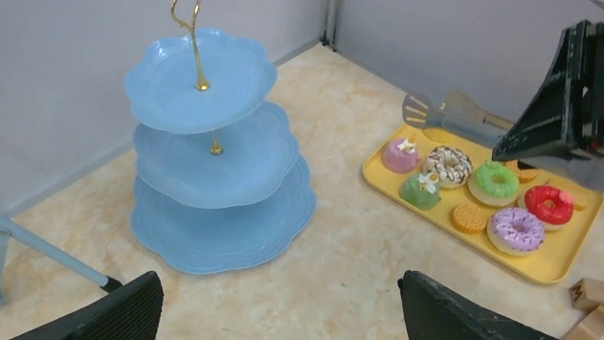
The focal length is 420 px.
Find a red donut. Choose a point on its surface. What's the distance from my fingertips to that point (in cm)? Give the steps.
Where the fingertips would meet: at (281, 282), depth: about 14.9 cm
Red donut: at (547, 201), depth: about 56.9 cm
Forward = object depth - fingertip depth = 56.9 - 14.9 = 42.0 cm
Right of the fingertips: about 36.9 cm
Down from the fingertips: about -5.6 cm
Straight-line distance = sqrt(forward^2 + right^2 + down^2) = sqrt(42.0^2 + 36.9^2 + (-5.6)^2) = 56.2 cm
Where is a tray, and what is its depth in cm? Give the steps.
Location: (205, 180)
Opposite edges: (138, 174), (298, 146)
Apparent size = sqrt((298 - 138)^2 + (174 - 146)^2) = 162 px
Actual size: about 19.5 cm
Depth = focal length * actual size / apparent size = 420 * 19.5 / 162 = 50.6 cm
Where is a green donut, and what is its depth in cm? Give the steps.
Location: (496, 179)
Opposite edges: (477, 167), (516, 193)
Apparent size = sqrt((516 - 477)^2 + (193 - 167)^2) = 47 px
Actual size: about 6.2 cm
Depth = focal length * actual size / apparent size = 420 * 6.2 / 47 = 55.4 cm
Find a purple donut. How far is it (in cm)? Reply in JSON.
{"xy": [518, 228], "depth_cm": 55.0}
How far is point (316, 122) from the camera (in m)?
0.708
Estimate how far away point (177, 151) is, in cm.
51.5
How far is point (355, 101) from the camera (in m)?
0.739
